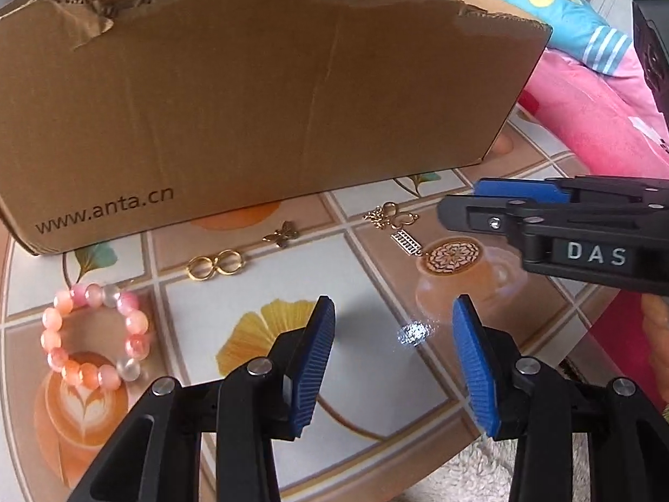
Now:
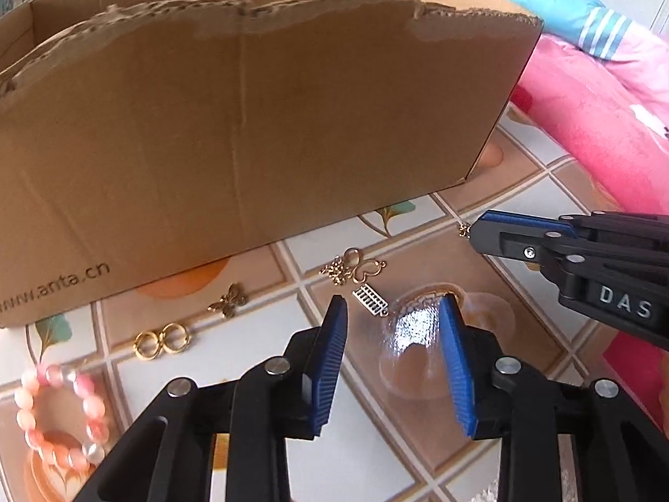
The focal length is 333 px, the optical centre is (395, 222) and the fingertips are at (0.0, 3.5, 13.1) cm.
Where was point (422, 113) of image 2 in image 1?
[456, 93]
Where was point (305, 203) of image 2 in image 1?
[355, 157]
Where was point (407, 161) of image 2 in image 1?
[439, 133]
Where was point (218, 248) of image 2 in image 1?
[274, 191]
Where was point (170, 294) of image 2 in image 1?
[225, 227]
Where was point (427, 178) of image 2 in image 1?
[452, 153]
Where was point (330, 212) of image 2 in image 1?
[374, 170]
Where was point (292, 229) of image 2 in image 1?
[338, 182]
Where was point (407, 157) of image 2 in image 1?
[440, 130]
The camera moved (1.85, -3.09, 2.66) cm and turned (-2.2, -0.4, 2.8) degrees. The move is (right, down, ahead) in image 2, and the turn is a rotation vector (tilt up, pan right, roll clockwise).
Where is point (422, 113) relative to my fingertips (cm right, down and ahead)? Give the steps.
Same point in image 1: (456, 93)
Lens distortion: too large to triangulate
Depth by eye ≈ 13.9 cm
Right of the camera ≈ 1.2 cm
Down from the camera ≈ -4.7 cm
From the fingertips = (right, down, depth) − fingertips = (1.2, -4.7, 13.9) − (0.0, 3.5, 13.1) = (1.2, -8.2, 0.8) cm
Between the fingers? no
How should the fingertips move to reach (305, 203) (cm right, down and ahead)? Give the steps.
Same point in image 1: (355, 157)
Lens distortion: small
With the camera's turn undone = (355, 157) rotated by (2.2, 0.4, -2.8) degrees = (354, 146)
Parallax in y = 146 − 203 = -57 px
Pixels from centre = 146 − 222 = -76 px
Depth = (focal length × move down − pixels from centre × move ahead) / parallax = (333 × (-3.09) − (-76) × 2.66) / (-57) = (-1028.97 − (-202.16)) / (-57) = -826.81 / (-57) = 14.5 cm
Right of the camera = (x − centre x) × depth / focal length = (305 − 395) × 14.5 / 333 = -3.9 cm
Down from the camera = (y − centre y) × depth / focal length = (203 − 222) × 14.5 / 333 = -0.8 cm
From the fingertips = (right, down, depth) − fingertips = (-3.9, -0.8, 14.5) − (0.0, 3.5, 13.1) = (-3.9, -4.3, 1.4) cm
Between the fingers? no
